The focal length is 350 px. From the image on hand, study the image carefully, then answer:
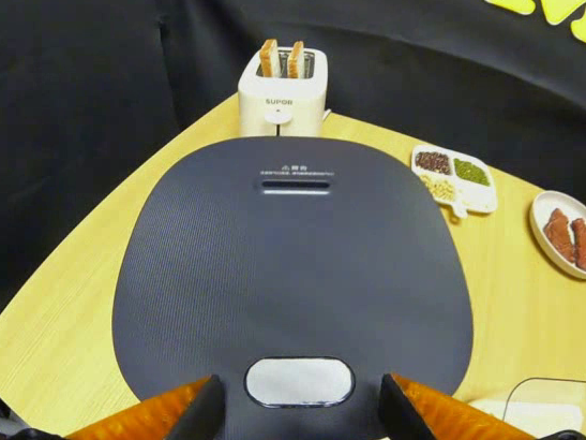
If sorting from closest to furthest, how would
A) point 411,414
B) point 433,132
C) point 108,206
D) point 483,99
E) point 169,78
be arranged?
point 411,414 < point 108,206 < point 483,99 < point 433,132 < point 169,78

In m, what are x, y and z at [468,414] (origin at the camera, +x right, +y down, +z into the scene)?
(0.063, 0.079, 0.093)

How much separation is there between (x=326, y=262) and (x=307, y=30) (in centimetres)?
63.3

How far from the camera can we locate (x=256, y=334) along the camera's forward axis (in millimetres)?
151

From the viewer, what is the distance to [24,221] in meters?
0.67

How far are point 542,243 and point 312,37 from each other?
60.5 cm

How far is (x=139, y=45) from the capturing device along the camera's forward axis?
0.65 m

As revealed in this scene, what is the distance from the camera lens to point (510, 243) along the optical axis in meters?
0.42

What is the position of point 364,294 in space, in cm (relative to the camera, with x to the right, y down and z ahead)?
(3.6, 4.2, 16.6)

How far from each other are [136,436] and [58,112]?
0.80 m

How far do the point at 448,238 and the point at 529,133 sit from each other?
0.60m

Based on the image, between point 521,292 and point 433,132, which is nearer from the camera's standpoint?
point 521,292

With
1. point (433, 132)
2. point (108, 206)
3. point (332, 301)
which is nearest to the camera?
point (332, 301)

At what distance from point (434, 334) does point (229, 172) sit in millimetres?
171

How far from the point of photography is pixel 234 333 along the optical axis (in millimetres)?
151

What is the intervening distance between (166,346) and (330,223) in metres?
0.12

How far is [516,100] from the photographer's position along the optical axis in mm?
543

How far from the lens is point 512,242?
423 millimetres

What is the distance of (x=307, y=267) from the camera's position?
177 mm

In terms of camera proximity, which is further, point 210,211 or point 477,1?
point 477,1

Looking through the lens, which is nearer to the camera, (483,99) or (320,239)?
(320,239)

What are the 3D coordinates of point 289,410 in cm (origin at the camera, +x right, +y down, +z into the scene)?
(-0.3, 9.2, 12.6)

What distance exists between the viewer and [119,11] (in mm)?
552
